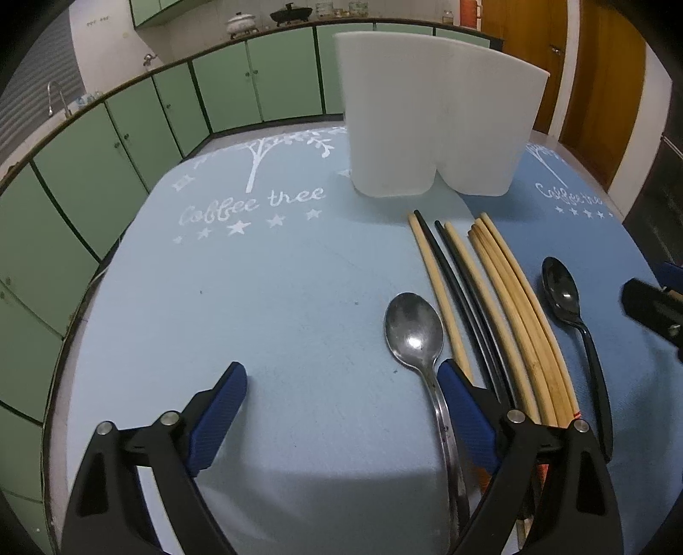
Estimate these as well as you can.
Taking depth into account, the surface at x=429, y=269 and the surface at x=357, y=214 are 7cm apart.
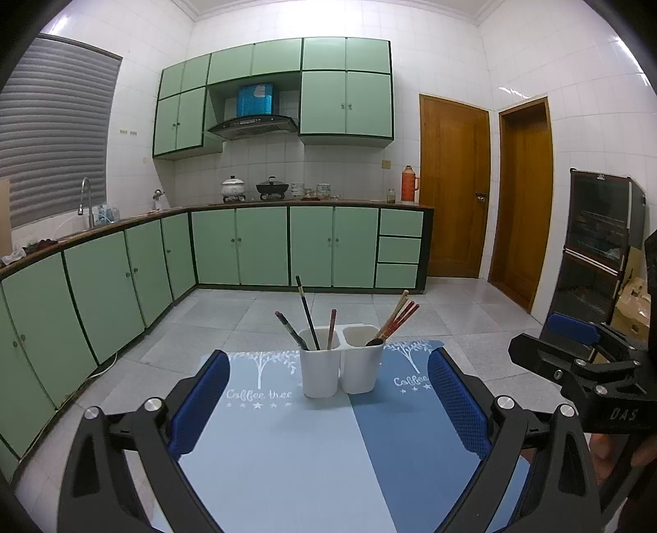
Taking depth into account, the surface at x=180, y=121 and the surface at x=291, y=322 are 215cm apart.
